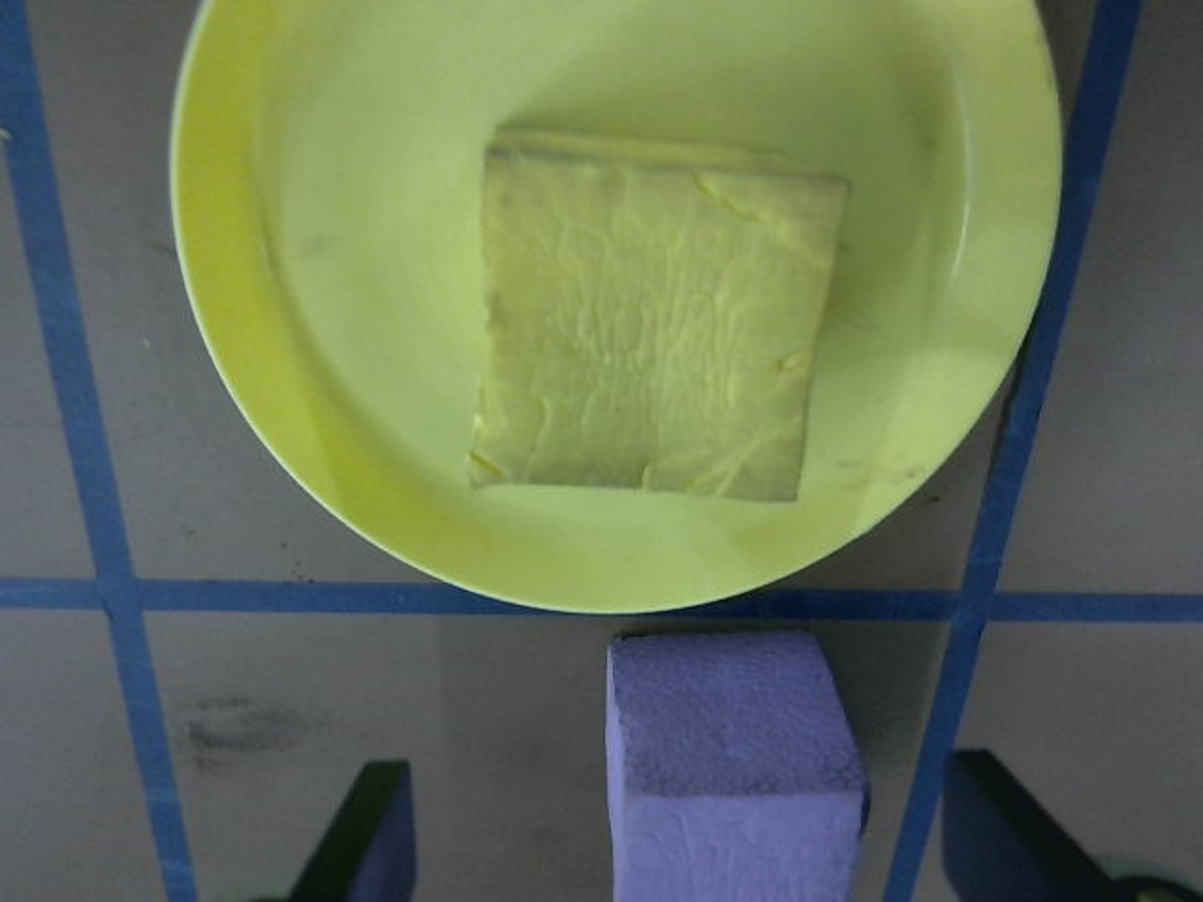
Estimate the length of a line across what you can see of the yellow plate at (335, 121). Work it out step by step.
Physical size ≈ 18.2 cm
Edges: (194, 306), (1032, 306)
Size in pixels = 1032 − 194 = 838 px
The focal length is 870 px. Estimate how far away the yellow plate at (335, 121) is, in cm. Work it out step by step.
Depth = focal length × physical size / size in pixels = 870 × 18.2 / 838 = 18.9 cm
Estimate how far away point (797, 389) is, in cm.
15.2
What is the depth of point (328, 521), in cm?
22.9
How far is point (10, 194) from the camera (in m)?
0.193
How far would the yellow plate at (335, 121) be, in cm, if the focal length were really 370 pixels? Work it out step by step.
Depth = focal length × physical size / size in pixels = 370 × 18.2 / 838 = 8.0 cm
